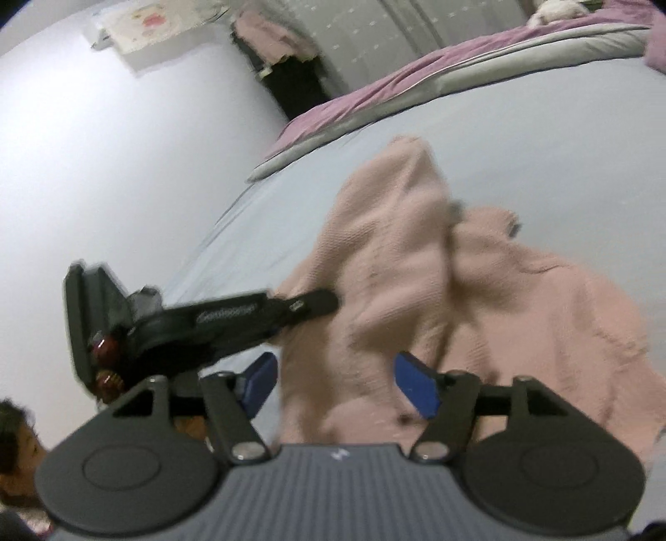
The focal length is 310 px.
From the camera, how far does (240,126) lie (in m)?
2.091

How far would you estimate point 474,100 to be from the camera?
25.06 inches

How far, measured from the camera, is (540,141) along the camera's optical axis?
0.369 metres

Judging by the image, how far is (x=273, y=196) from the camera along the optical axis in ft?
3.310

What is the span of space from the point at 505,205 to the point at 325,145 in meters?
0.966

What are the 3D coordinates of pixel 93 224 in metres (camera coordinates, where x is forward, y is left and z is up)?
(1.321, 1.396, 0.350)

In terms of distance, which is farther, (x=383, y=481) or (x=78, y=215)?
(x=78, y=215)

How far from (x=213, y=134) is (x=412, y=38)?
1.614m

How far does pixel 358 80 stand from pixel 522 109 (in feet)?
6.824

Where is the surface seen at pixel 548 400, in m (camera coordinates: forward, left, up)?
(0.070, -0.061, -0.033)

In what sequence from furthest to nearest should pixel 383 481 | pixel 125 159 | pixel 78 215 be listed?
pixel 125 159 > pixel 78 215 > pixel 383 481

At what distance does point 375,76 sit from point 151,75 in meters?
1.698

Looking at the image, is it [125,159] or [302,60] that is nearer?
[125,159]

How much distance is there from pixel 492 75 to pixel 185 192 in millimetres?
1825

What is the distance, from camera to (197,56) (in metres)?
1.774

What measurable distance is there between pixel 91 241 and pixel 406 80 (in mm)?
1734

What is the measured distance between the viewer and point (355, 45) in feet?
6.071

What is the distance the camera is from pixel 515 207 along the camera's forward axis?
0.987 feet

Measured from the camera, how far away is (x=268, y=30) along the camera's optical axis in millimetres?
1839

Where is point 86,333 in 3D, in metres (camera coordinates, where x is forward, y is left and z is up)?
(0.145, 0.159, -0.030)

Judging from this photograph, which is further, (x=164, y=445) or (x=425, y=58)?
(x=425, y=58)

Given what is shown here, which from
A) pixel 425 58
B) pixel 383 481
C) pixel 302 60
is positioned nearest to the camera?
pixel 383 481

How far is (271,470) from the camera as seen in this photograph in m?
0.050
